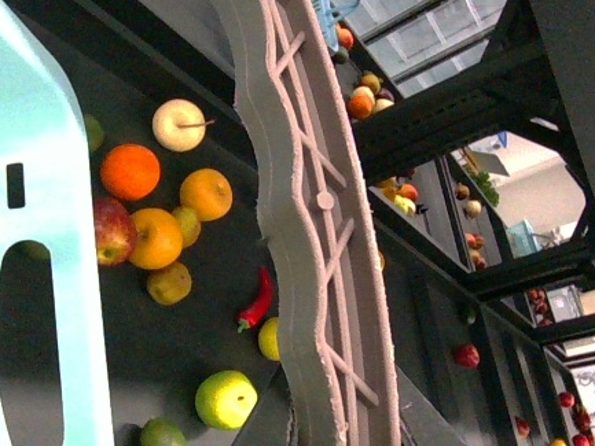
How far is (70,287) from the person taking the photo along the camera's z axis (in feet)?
0.813

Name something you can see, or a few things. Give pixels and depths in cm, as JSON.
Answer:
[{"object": "handle", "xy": [298, 196], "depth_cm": 8.1}]

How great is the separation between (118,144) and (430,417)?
77.0 cm

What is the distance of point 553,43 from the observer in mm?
426

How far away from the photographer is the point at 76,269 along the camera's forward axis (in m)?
0.251

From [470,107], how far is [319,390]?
3.562ft

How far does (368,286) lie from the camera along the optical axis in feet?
0.265

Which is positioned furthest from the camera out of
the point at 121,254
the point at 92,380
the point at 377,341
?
the point at 121,254

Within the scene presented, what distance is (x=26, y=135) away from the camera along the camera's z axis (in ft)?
0.867

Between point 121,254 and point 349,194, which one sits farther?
point 121,254

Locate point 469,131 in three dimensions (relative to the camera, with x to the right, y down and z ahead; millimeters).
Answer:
(349, -186, 1132)

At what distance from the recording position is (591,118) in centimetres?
50.8

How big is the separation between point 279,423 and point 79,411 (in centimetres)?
19.6

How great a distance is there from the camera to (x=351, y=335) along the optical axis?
0.257ft

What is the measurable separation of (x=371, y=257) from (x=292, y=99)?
0.092ft

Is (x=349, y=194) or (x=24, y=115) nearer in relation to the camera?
(x=349, y=194)

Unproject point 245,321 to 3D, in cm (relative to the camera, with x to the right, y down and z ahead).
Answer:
(-8.1, 15.4, 84.4)

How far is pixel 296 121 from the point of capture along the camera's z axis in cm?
8.5
